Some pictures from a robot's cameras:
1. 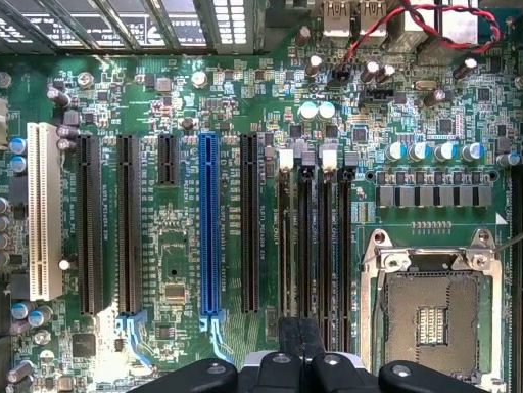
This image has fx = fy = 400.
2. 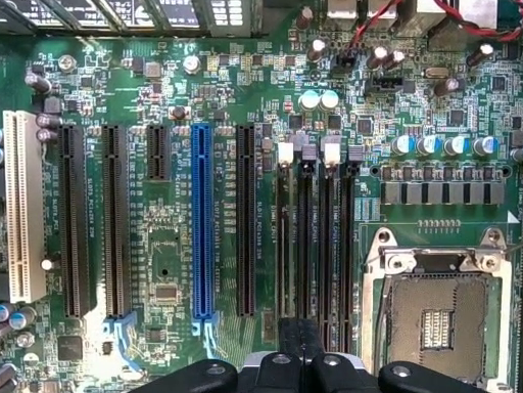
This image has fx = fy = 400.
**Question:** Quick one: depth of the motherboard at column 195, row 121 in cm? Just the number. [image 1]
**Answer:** 21.4

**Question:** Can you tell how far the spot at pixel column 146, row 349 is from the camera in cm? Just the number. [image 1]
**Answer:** 20.9

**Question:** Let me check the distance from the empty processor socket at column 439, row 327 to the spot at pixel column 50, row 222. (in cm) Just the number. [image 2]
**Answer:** 20.1

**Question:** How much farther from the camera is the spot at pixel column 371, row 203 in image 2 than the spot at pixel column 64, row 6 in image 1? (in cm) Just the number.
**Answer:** 3.3

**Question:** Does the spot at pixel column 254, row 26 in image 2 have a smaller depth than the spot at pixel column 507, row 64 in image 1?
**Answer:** Yes

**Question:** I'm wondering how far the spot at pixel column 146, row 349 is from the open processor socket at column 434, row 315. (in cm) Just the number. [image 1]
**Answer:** 15.5

